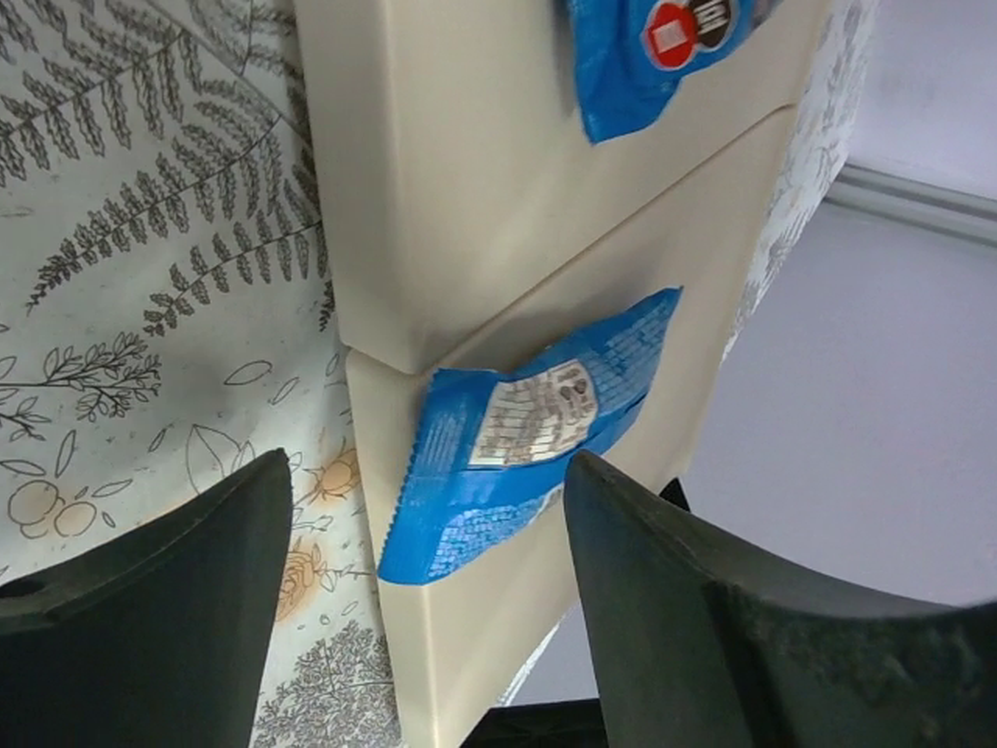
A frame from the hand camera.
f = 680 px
Input: The blue glossy candy packet at <508, 424>, left or right of the fingertips, and how much?
Output: right 19 mm
Input: How much further along its pointing direction must the tool tip go to reach the level of the blue glossy candy packet at <508, 424>?
Output: 10 mm
